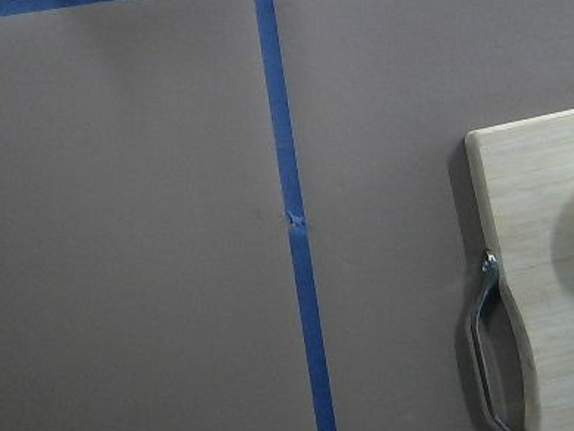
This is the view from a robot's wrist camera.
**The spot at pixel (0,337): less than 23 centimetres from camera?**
no

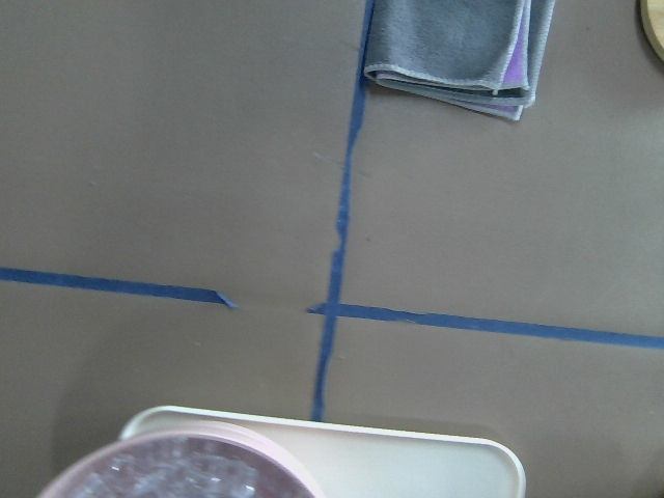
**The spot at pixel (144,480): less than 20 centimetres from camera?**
no

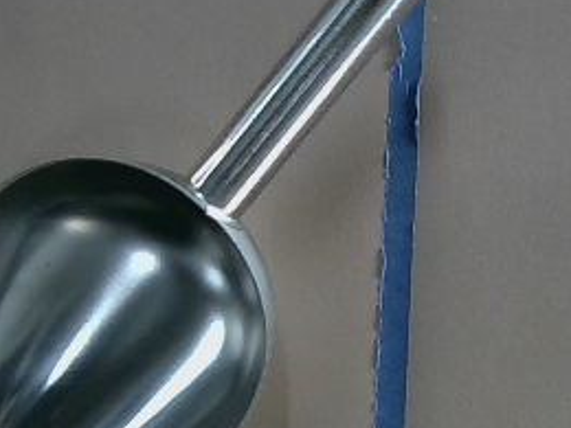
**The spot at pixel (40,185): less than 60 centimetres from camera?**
yes

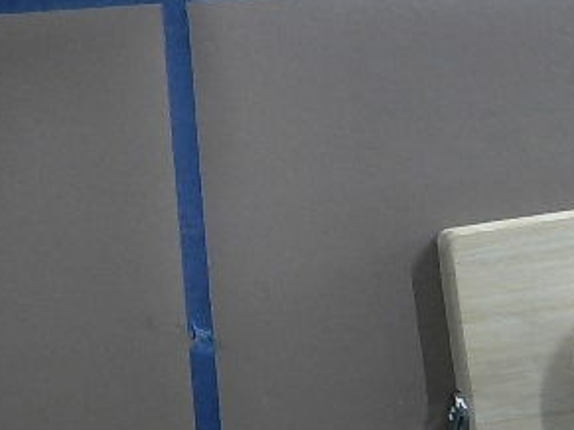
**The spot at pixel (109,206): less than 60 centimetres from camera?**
yes

